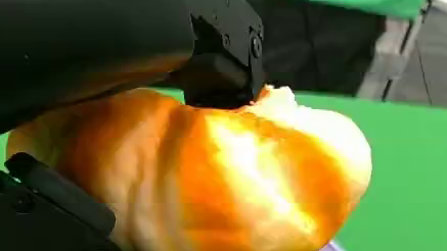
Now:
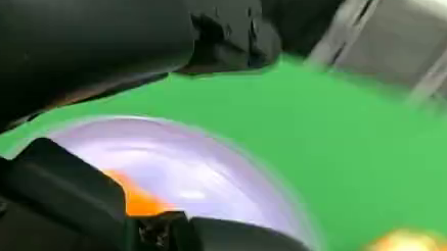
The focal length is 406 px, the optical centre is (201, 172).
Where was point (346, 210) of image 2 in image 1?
[434, 249]
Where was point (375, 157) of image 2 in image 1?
out of view
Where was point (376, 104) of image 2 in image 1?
[444, 122]
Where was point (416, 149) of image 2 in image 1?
out of view
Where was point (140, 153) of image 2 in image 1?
hidden
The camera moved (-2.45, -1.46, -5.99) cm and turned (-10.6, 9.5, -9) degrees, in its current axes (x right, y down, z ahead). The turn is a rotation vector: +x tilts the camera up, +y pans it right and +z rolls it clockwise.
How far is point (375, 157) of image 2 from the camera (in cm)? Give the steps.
Same point in image 1: out of view, so can't triangulate
Depth ≈ 45.5 cm
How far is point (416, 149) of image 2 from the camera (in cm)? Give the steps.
Same point in image 1: out of view, so can't triangulate
Depth ≈ 50.6 cm
